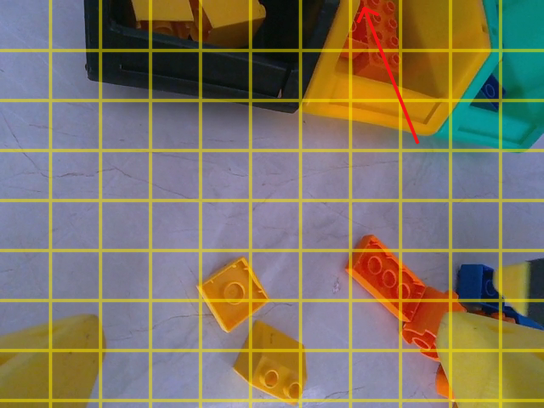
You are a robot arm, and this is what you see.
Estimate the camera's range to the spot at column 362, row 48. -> Approximately 0.253 m
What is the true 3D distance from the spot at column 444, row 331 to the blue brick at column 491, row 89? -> Approximately 0.312 m
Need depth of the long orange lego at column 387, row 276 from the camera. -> Approximately 0.247 m
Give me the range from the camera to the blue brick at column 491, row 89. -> Approximately 0.313 m
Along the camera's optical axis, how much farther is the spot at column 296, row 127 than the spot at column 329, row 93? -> Approximately 0.038 m
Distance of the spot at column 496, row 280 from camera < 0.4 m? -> Yes
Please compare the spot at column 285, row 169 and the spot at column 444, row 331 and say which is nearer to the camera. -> The spot at column 444, row 331
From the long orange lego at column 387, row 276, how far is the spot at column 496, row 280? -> Approximately 0.078 m
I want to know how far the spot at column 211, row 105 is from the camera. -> Approximately 0.220 m
